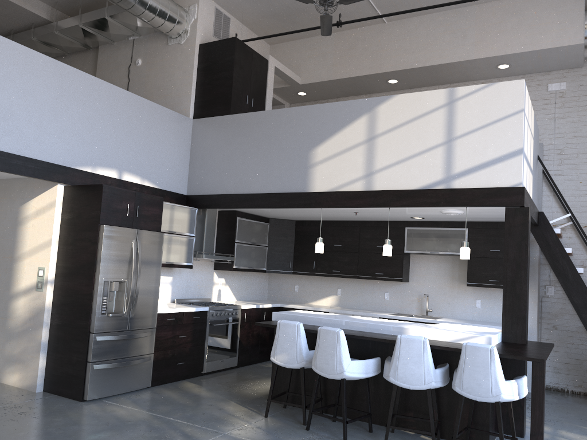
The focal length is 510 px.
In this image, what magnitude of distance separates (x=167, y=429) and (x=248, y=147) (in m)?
3.70

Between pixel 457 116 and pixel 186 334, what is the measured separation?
13.3 ft

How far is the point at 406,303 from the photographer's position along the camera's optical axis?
7.83 meters

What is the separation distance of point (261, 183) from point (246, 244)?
157 cm

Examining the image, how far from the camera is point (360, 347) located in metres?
5.07

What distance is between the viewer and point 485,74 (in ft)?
25.5

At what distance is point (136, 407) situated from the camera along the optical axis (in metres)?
4.96

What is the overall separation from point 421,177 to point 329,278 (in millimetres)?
3378

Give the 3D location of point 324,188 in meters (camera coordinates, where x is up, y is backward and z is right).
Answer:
(0.47, -6.11, 0.37)

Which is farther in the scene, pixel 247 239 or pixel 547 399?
pixel 247 239

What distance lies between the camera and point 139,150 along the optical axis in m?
6.42

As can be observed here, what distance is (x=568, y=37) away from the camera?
6.69 m

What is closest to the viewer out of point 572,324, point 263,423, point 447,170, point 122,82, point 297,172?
point 263,423

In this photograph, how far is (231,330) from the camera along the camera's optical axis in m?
7.06

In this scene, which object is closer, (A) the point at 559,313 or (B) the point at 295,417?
(B) the point at 295,417

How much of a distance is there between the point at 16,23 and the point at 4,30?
48 cm

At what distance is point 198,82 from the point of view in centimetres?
737

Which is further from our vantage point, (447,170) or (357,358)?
(447,170)

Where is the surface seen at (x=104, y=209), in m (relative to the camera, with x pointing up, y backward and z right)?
(0.18, -5.22, -1.94)

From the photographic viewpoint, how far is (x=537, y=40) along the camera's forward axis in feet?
22.6

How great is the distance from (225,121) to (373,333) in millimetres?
3650

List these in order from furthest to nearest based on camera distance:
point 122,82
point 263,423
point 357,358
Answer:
1. point 122,82
2. point 357,358
3. point 263,423

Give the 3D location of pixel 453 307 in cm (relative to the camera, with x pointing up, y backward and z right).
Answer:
(-117, -747, 235)
